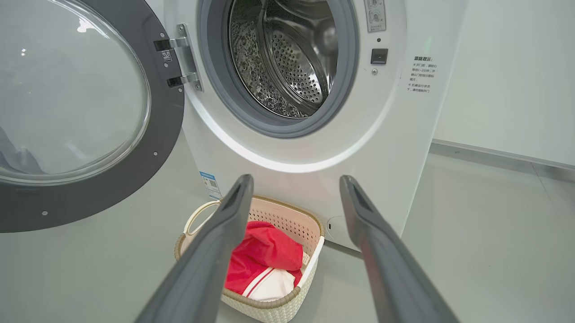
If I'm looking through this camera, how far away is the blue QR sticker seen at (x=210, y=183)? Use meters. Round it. Roughly 0.64 meters from the viewpoint.
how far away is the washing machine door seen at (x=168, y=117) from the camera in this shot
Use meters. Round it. Approximately 0.44 meters.
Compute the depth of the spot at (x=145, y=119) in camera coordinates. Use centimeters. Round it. Maybe 40 centimeters.
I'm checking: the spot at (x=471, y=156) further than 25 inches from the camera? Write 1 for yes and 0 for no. 1
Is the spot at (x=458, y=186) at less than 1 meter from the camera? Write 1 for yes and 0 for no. 1
